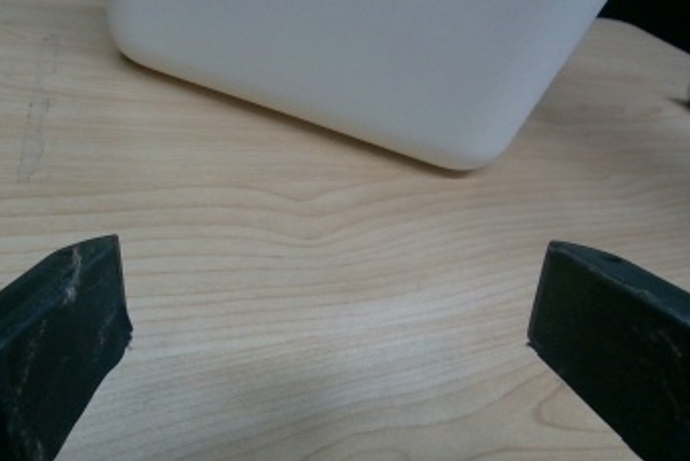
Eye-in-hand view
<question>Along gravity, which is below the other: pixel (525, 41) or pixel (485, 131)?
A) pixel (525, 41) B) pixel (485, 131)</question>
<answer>B)</answer>
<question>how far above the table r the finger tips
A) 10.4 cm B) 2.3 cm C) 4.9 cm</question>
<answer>C)</answer>
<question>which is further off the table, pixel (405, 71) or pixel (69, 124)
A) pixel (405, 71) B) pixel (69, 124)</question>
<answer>A)</answer>
